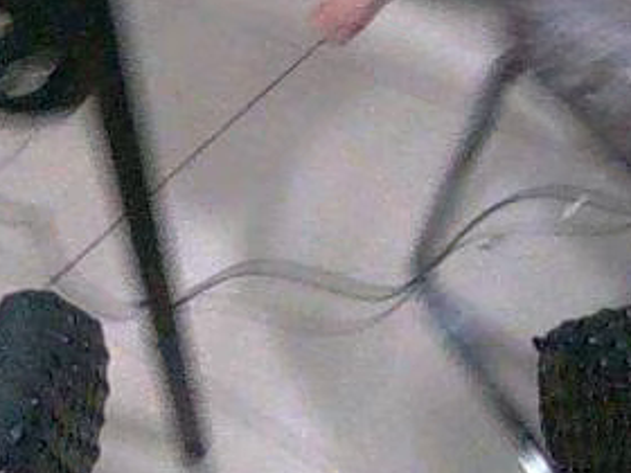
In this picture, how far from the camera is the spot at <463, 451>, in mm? 837 millimeters
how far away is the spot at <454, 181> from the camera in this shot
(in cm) 81.2 centimeters
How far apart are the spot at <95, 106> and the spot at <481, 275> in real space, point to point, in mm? 549 millimeters
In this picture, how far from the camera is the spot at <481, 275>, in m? 0.965 meters
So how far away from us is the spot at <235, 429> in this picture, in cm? 84.8 centimeters
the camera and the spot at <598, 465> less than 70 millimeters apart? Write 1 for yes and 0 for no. 0
